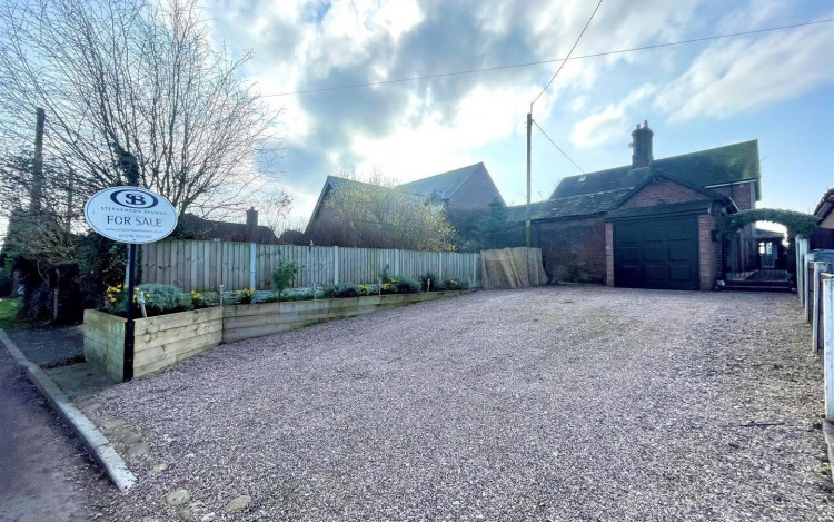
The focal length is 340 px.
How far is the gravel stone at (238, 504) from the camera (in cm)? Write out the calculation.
Opposite edges: (226, 510), (251, 498)
Real span ≈ 17.4 cm
Span in the image = sqrt((251 - 226)^2 + (510 - 498)^2) = 28 px
Distance from the camera = focal length * real span / span in the image = 340 * 17.4 / 28 = 211.3 cm
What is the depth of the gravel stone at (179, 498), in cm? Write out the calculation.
Opposite edges: (166, 501), (190, 493)
Real span ≈ 16.7 cm
Span in the image = sqrt((190 - 166)^2 + (501 - 493)^2) = 25 px
Distance from the camera = focal length * real span / span in the image = 340 * 16.7 / 25 = 227.1 cm
